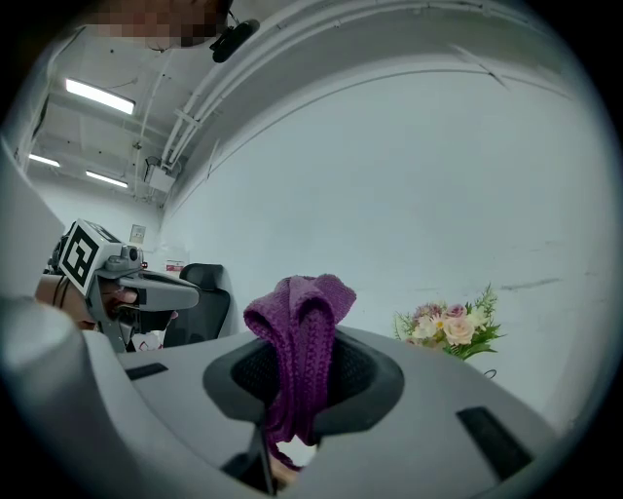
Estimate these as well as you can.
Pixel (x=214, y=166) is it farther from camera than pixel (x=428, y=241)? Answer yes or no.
Yes.
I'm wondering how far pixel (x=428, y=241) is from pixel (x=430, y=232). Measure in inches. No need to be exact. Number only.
1
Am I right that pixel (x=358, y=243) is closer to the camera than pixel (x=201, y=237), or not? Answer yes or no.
Yes.
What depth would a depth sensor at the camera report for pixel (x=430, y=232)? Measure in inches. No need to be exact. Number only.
13
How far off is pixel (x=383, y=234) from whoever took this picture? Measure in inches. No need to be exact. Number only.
16
